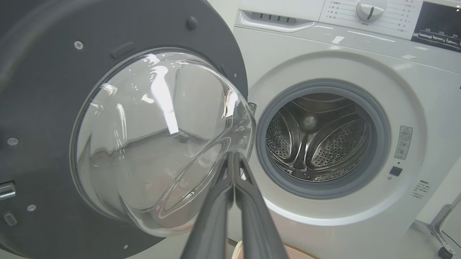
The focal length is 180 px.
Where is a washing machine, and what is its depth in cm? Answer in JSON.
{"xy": [353, 61], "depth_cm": 37.7}
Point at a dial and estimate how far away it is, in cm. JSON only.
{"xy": [365, 13], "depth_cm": 32.8}
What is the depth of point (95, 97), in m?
0.17
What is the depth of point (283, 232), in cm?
53.4
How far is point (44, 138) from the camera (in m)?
0.15
